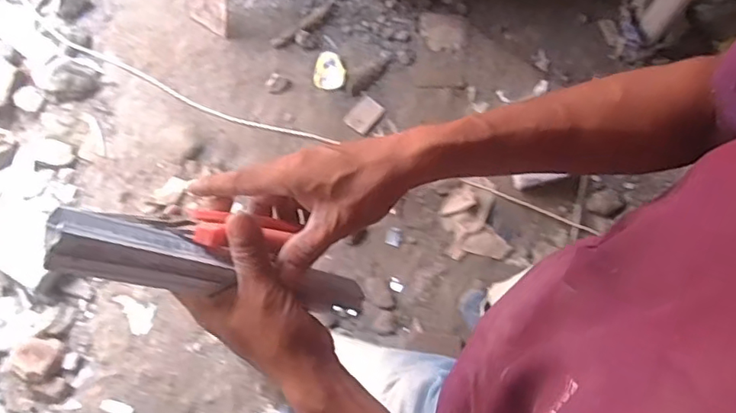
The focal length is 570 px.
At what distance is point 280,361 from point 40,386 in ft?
4.086

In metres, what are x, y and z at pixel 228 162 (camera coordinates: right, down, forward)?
(-0.371, -0.116, 1.492)

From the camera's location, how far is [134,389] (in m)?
1.338

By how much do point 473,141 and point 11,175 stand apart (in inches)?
59.44

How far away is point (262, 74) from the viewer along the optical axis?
1555mm

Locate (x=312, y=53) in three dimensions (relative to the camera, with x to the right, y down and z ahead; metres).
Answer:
(-0.153, -0.415, 1.545)

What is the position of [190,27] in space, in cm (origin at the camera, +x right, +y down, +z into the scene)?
(-49.8, -50.0, 158.0)

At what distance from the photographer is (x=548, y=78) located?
1.571 meters

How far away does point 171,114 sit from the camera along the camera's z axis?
1.517 meters

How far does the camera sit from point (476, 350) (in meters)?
0.556

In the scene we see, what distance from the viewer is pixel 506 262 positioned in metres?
1.487

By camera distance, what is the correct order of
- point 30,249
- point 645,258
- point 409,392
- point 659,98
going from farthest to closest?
point 30,249, point 409,392, point 659,98, point 645,258

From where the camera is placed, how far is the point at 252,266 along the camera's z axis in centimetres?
36.5

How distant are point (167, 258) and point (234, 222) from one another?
47mm

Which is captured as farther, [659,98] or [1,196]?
[1,196]

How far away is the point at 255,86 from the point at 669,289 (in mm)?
1403

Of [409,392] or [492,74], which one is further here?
[492,74]

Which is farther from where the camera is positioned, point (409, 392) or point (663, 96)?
point (409, 392)

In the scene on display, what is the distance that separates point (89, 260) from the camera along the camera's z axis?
0.324 m

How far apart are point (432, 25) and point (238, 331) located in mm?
1347

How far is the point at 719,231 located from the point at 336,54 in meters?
1.355

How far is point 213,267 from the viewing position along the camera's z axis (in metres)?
0.363

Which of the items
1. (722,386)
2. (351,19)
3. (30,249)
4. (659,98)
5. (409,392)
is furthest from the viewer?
(351,19)
